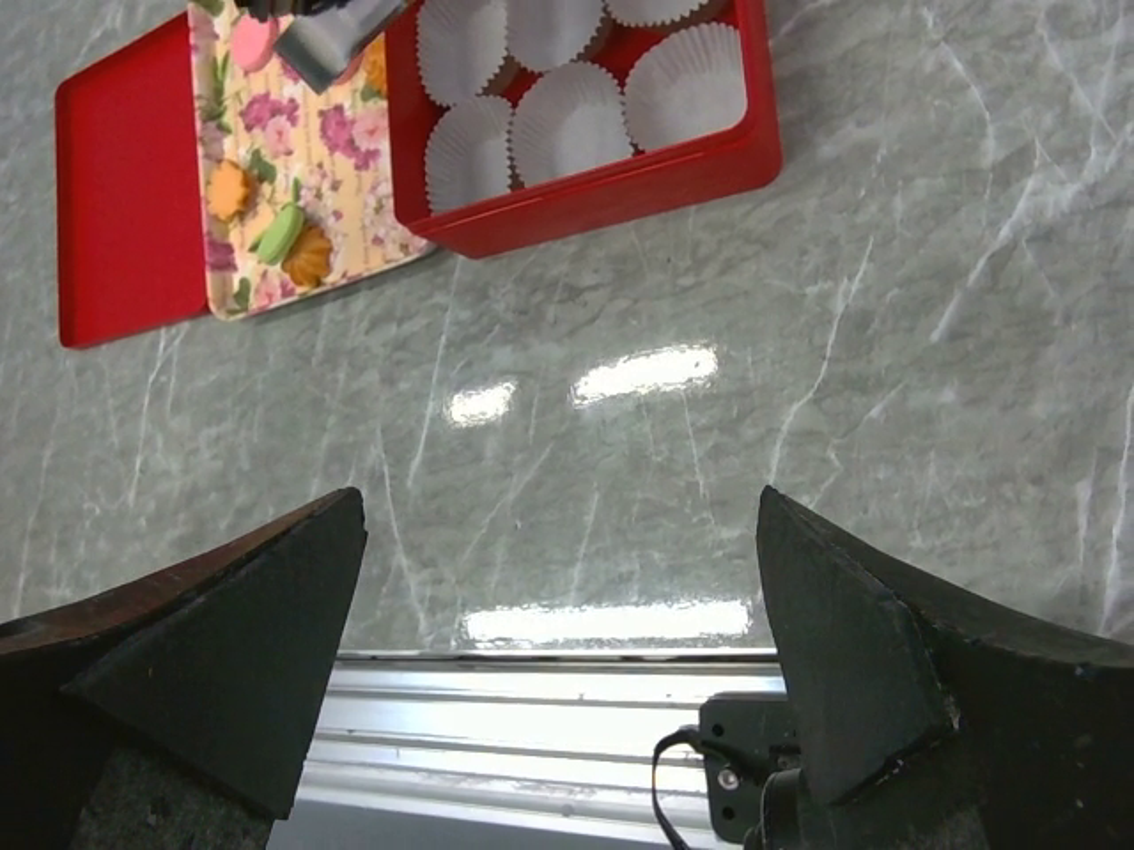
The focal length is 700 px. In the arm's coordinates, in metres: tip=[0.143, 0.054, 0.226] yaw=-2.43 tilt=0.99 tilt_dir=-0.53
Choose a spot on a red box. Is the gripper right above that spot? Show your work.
Red box: at (734, 160)
Going straight down, the gripper lands at: (773, 471)
Offset right in the image ≈ -0.008 m
Offset up in the image ≈ 0.147 m
Image right, in the arm's axes = (cos(yaw), sin(yaw)) = (cos(-2.43), sin(-2.43)) = (-0.757, -0.653)
Image up, in the arm's axes = (-sin(yaw), cos(yaw)) = (0.653, -0.757)
Move = offset right × image right + offset up × image up = -0.008 × (-0.757, -0.653) + 0.147 × (0.653, -0.757) = (0.102, -0.106) m
Target = tip + move = (0.143, 0.054) + (0.102, -0.106) = (0.245, -0.052) m
Length of the move = √(0.102² + (-0.106)²) = 0.147 m
Lined up (within 0.02 m)? 0.147 ≥ 0.02, so no
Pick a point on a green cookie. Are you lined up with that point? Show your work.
Green cookie: at (286, 229)
Going straight down, the gripper lands at: (773, 471)
Offset right in the image ≈ -0.313 m
Offset up in the image ≈ 0.159 m
Image right, in the arm's axes = (cos(yaw), sin(yaw)) = (cos(-2.43), sin(-2.43)) = (-0.757, -0.653)
Image up, in the arm's axes = (-sin(yaw), cos(yaw)) = (0.653, -0.757)
Move = offset right × image right + offset up × image up = -0.313 × (-0.757, -0.653) + 0.159 × (0.653, -0.757) = (0.341, 0.084) m
Target = tip + move = (0.143, 0.054) + (0.341, 0.084) = (0.484, 0.138) m
Length of the move = √(0.341² + 0.084²) = 0.351 m
Lined up (within 0.02 m)? 0.351 ≥ 0.02, so no
